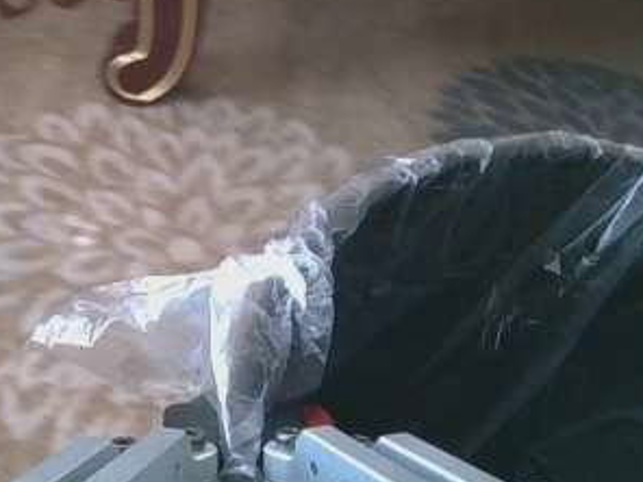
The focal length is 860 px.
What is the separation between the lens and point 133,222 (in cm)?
74.3

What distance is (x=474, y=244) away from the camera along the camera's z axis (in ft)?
0.780

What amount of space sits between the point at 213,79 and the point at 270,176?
157mm

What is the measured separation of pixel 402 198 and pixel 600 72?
36.66 inches

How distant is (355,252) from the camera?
0.715 feet

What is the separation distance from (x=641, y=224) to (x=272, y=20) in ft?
2.707

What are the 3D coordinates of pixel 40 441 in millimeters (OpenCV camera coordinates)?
(-195, 140, 576)

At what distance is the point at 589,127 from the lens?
99.0 centimetres

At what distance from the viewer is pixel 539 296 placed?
0.818ft

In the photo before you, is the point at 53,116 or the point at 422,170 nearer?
the point at 422,170

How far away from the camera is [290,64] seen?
3.153 ft

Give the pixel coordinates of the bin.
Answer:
(618, 344)

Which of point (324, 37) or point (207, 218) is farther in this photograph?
point (324, 37)

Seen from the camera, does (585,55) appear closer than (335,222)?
No

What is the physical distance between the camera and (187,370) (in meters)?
0.176

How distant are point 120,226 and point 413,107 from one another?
372mm

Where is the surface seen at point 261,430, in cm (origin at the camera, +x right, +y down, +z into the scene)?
(-1.2, 3.8, 17.2)

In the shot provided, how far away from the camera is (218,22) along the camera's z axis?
993 millimetres
